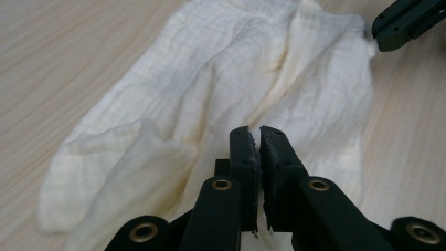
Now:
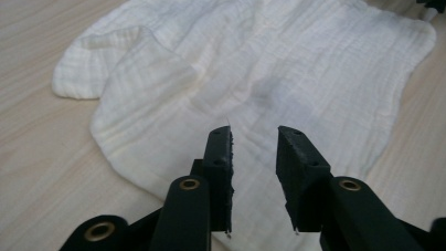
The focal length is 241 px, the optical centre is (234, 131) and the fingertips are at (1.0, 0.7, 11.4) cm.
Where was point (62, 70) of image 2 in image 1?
[48, 196]
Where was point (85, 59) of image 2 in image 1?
[77, 170]
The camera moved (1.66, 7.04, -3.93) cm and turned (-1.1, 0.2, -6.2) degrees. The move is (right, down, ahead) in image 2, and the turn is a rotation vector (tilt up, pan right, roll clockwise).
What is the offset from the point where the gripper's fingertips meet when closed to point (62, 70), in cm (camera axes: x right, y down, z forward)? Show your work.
Match in image 1: (48, 196)
Lens distortion: small
With the camera's turn undone = (48, 196) rotated by (1.1, -0.2, 6.2) degrees = (42, 171)
Shift in y = 171 - 70 = 101 px
Pixels from centre = 171 - 131 = 40 px
Depth = (focal length * move down - pixels from centre * move ahead) / shift = (241 * 7.04 - 40 * (-3.93)) / 101 = (1696.64 - (-157.2)) / 101 = 1853.84 / 101 = 18.4 cm
Right of the camera: about -13.3 cm
Down from the camera: about -4.8 cm
Offset = (right, down, depth) - fingertips = (-13.3, -4.8, 18.4) - (1.0, 0.7, 11.4) = (-14.3, -5.5, 7.0) cm
Between the fingers? no
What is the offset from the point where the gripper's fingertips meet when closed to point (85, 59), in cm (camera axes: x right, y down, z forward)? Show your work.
Match in image 1: (77, 170)
Lens distortion: small
With the camera's turn undone = (77, 170) rotated by (1.1, -0.2, 6.2) degrees = (73, 148)
Shift in y = 148 - 59 = 89 px
Pixels from centre = 148 - 131 = 17 px
Depth = (focal length * move down - pixels from centre * move ahead) / shift = (241 * 7.04 - 17 * (-3.93)) / 89 = (1696.64 - (-66.81)) / 89 = 1763.45 / 89 = 19.8 cm
Right of the camera: about -12.3 cm
Down from the camera: about -6.1 cm
Offset = (right, down, depth) - fingertips = (-12.3, -6.1, 19.8) - (1.0, 0.7, 11.4) = (-13.3, -6.8, 8.4) cm
Between the fingers? no
